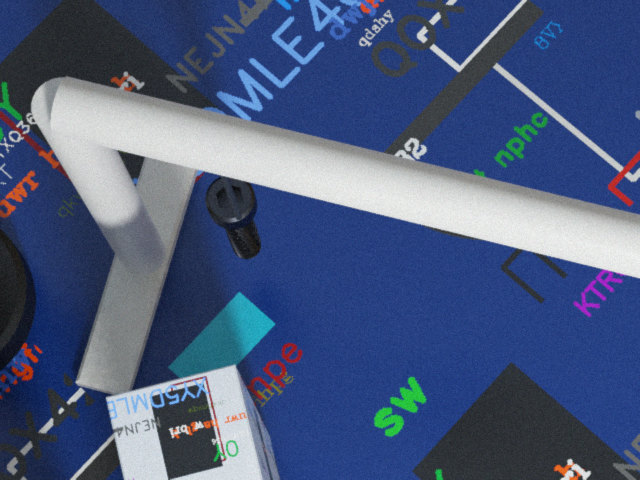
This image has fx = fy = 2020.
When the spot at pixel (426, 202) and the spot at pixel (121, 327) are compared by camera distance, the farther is the spot at pixel (121, 327).
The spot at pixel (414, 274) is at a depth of one thousand one hundred twenty-nine millimetres.
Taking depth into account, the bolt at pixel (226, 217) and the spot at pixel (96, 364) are one hundred sixty-three millimetres apart.
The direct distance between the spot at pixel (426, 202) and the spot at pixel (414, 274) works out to two hundred seventy-three millimetres.
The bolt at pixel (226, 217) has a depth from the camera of nine hundred ninety-five millimetres.
